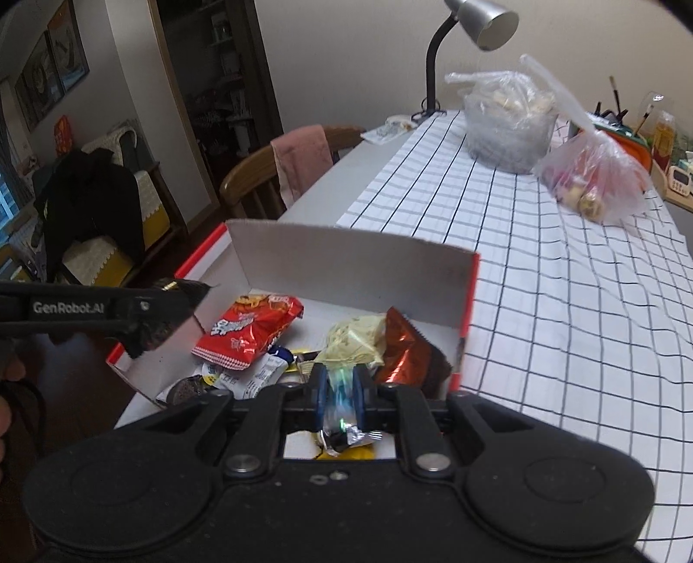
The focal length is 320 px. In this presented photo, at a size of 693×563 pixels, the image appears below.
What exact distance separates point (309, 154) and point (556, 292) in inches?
26.79

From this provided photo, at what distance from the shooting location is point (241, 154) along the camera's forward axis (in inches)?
118.21

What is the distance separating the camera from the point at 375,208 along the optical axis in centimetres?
51.7

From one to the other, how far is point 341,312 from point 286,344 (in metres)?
0.073

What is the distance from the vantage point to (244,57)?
204.4 cm

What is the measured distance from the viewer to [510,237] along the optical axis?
427mm

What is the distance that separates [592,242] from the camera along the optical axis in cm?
39.6

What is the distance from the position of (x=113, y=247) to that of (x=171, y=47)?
2258 mm

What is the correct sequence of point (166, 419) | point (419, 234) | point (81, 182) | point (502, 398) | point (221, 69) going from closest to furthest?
point (166, 419), point (502, 398), point (419, 234), point (81, 182), point (221, 69)

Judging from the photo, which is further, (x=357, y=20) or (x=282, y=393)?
(x=357, y=20)

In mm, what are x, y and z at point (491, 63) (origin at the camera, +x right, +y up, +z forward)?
(447, 681, 691)

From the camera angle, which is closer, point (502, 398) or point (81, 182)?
point (502, 398)

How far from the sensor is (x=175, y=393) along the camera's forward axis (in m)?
0.275

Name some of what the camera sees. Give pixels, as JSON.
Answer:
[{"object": "blue wrapped candy", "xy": [340, 401]}]

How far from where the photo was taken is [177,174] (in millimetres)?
1794

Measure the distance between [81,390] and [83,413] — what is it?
0.502ft

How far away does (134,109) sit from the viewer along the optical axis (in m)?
1.357

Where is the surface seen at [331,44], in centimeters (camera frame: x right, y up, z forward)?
(-2.9, 84.1, 84.3)
